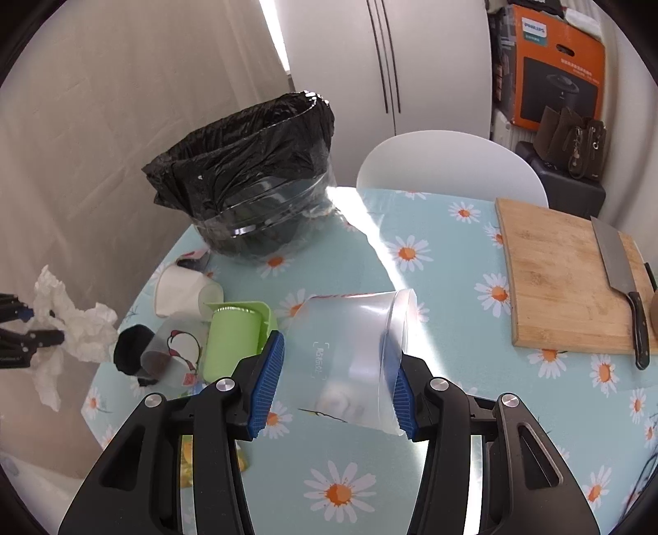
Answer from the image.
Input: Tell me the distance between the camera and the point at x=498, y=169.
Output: That's 35.8 cm.
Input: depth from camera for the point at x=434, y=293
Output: I'd say 27.6 cm.
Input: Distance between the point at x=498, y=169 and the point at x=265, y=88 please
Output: I'd say 101.3 cm.
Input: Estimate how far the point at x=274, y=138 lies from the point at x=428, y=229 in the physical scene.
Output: Estimated: 24.1 cm.
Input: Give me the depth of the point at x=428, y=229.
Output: About 34.1 cm from the camera.
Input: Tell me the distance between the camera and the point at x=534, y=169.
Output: Approximately 60.4 cm.
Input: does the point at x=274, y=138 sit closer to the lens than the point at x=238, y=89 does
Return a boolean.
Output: true
